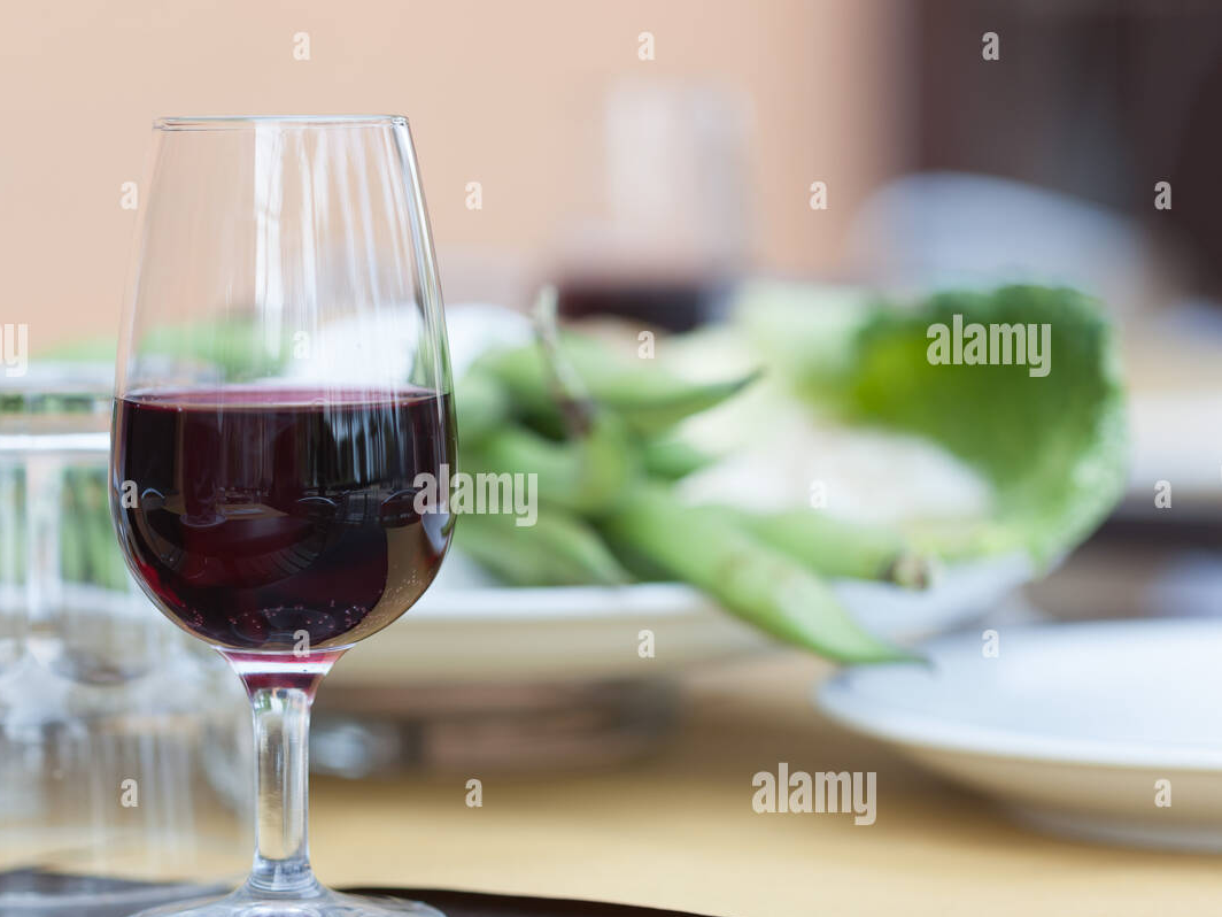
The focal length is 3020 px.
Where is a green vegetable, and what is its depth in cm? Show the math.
Position in the image: (968, 402)
Endpoints: (744, 294), (1121, 477)
Span in pixels = sqrt((1121 - 744)**2 + (477 - 294)**2) = 419 px
Real span ~ 12.0 cm
Distance from the camera = focal length * real span / span in pixels = 3020 * 12.0 / 419 = 86.5 cm
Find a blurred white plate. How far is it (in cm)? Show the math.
Position in the image: (616, 625)
Endpoints: (335, 667), (1028, 577)
Span in pixels = sqrt((1028 - 335)**2 + (667 - 577)**2) = 699 px
Real span ~ 16.8 cm
Distance from the camera = focal length * real span / span in pixels = 3020 * 16.8 / 699 = 72.6 cm
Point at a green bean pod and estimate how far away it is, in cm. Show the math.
Position in the image: (742, 575)
Endpoints: (623, 506), (912, 657)
Span in pixels = sqrt((912 - 623)**2 + (657 - 506)**2) = 326 px
Real span ~ 7.8 cm
Distance from the camera = focal length * real span / span in pixels = 3020 * 7.8 / 326 = 72.3 cm
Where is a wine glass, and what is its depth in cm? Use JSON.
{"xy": [285, 468], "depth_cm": 58.6}
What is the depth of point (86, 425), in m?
0.68
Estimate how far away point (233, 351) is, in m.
0.59
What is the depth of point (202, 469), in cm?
58.9
